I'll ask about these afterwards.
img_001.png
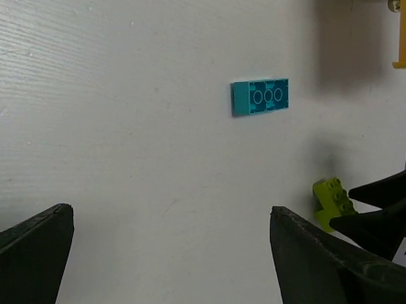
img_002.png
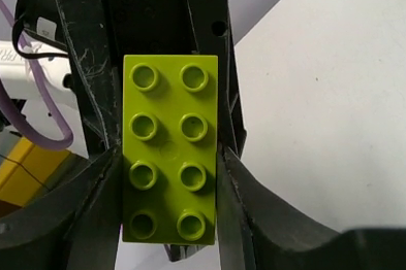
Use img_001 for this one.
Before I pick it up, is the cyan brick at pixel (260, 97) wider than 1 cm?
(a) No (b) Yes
(b)
